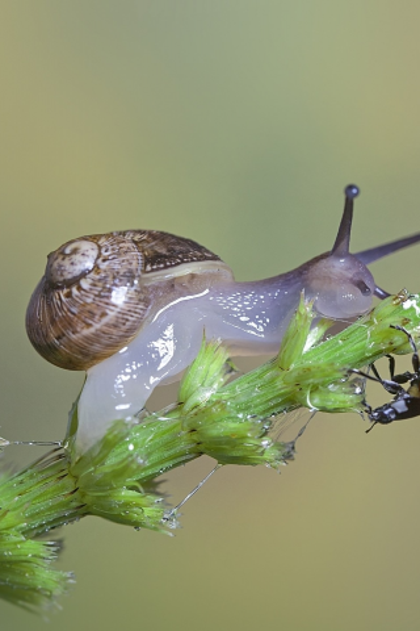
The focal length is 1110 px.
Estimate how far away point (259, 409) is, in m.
0.055
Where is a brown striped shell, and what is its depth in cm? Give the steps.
Pixel: (108, 291)
Edges: (29, 338), (192, 241)
Span in pixels = √((192 - 29)² + (338 - 241)²) = 190 px
True span ≈ 1.1 cm
Depth = focal length · true span / span in pixels = 1110 · 1.1 / 190 = 6.4 cm
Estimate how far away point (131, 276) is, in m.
0.065
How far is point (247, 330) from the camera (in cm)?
6.8
